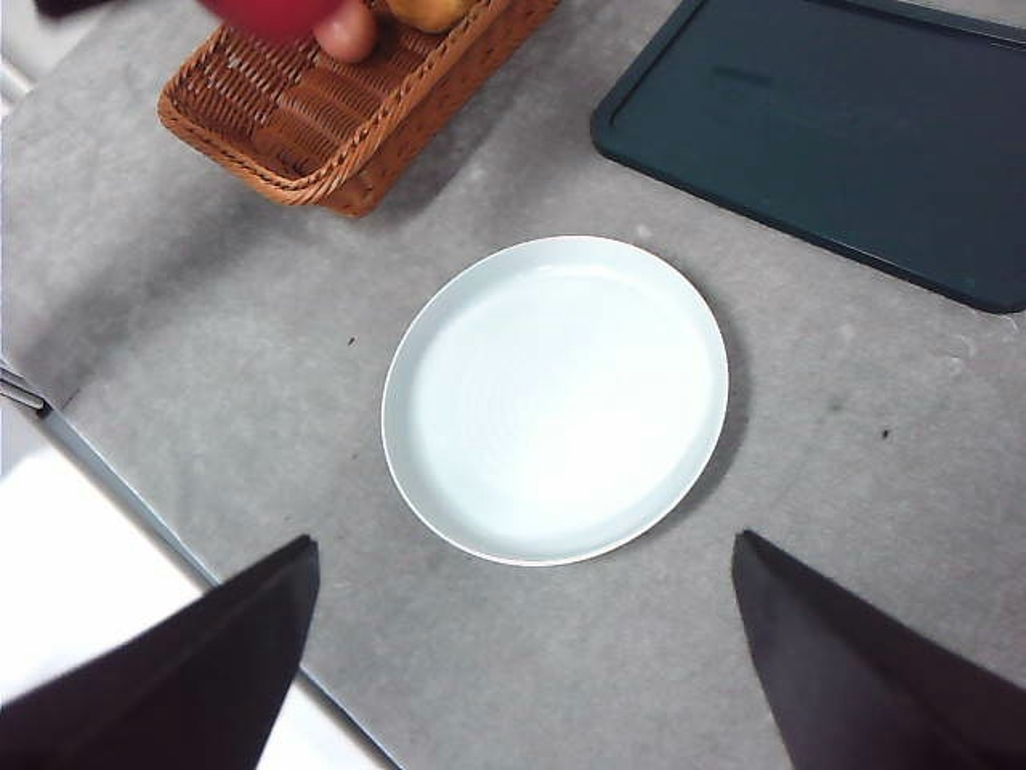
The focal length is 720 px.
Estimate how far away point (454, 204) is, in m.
0.468
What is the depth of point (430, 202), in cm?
47.4
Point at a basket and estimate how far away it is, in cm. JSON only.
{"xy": [345, 89], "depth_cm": 53.3}
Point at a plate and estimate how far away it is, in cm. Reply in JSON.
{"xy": [555, 398], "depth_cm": 38.7}
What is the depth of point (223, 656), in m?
0.091
